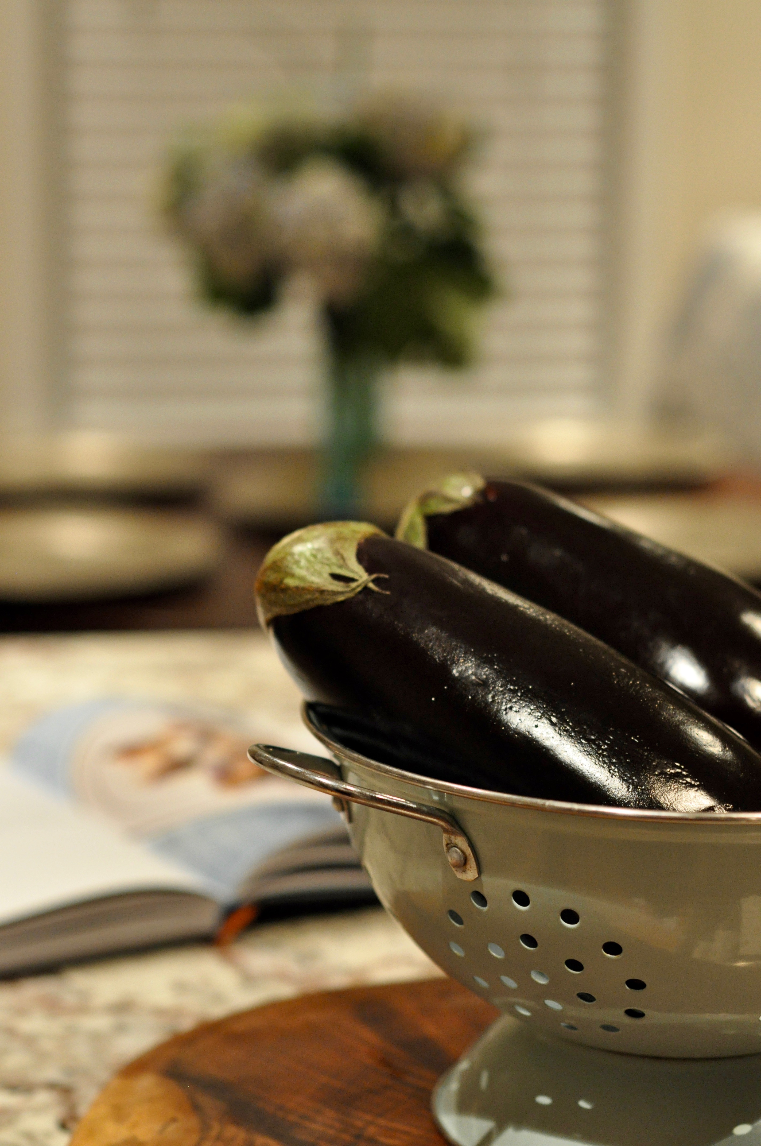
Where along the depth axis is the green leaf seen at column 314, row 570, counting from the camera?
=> 0.83 m.
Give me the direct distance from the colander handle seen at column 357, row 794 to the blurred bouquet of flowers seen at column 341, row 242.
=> 1.11 m.
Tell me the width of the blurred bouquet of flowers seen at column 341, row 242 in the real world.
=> 0.30 m.
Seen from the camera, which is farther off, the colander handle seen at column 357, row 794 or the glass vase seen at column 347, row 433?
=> The glass vase.
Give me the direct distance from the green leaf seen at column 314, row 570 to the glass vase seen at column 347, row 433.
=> 1.14 m.
